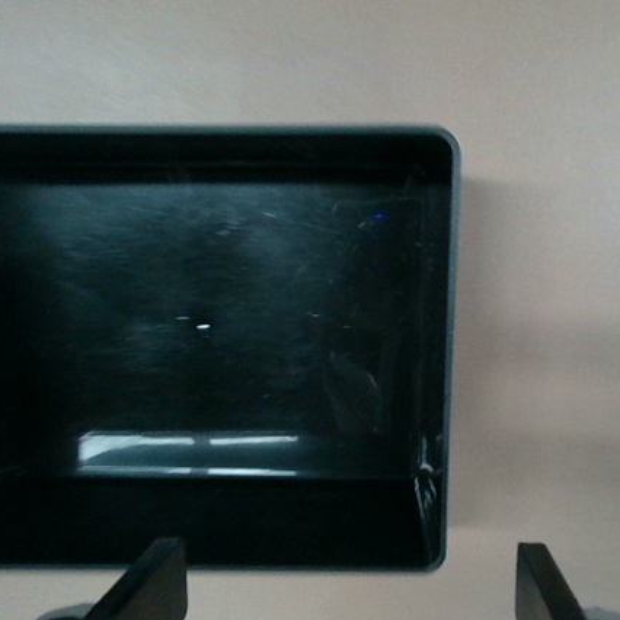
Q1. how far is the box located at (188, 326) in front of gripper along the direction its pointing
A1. 0.228 m.

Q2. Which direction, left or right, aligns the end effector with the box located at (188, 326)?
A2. Left.

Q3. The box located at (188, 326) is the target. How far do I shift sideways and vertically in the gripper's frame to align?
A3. Left 0.127 m, up 0.051 m.

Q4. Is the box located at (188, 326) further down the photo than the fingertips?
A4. No.

